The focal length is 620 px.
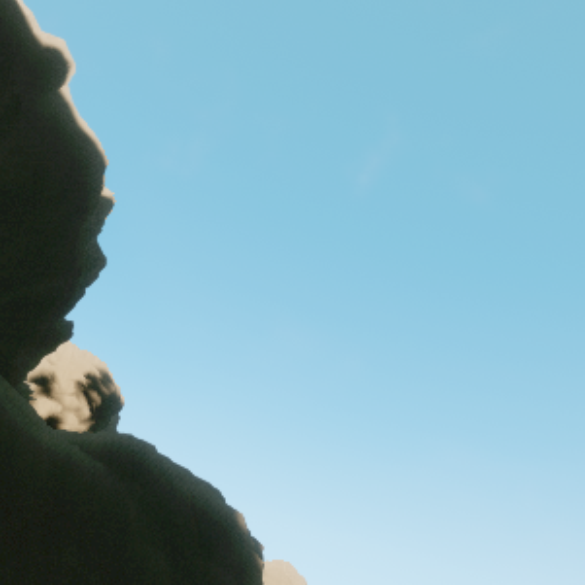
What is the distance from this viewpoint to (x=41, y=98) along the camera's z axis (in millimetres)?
33817

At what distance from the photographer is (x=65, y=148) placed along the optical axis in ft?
119

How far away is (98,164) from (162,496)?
21446 millimetres

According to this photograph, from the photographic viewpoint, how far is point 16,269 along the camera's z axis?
34.0 m

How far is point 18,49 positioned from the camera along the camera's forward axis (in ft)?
101

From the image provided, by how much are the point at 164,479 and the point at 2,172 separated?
19.0 meters

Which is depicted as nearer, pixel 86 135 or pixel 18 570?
pixel 18 570

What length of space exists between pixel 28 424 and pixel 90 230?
15304mm

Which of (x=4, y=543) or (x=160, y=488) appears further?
(x=160, y=488)

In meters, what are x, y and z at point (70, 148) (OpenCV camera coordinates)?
(-13.81, -8.86, 36.57)

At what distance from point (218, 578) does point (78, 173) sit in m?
24.7

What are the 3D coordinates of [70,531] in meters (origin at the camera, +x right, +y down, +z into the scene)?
(-8.91, 9.43, 23.83)

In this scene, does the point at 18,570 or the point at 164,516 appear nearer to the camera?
the point at 18,570

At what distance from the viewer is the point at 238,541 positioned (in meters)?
29.0

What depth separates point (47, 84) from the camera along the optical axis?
109 ft

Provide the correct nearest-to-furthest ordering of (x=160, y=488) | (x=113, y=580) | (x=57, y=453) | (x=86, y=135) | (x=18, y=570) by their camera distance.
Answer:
1. (x=18, y=570)
2. (x=113, y=580)
3. (x=57, y=453)
4. (x=160, y=488)
5. (x=86, y=135)

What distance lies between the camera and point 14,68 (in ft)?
102

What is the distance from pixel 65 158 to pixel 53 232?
4.62 metres

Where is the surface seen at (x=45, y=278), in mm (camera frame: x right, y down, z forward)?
(-15143, -852, 36006)

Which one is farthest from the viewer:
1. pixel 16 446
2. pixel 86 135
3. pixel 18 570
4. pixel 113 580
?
pixel 86 135

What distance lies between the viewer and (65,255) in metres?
37.2

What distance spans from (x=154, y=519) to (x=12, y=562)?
22.9ft

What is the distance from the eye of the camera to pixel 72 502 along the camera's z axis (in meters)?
24.9
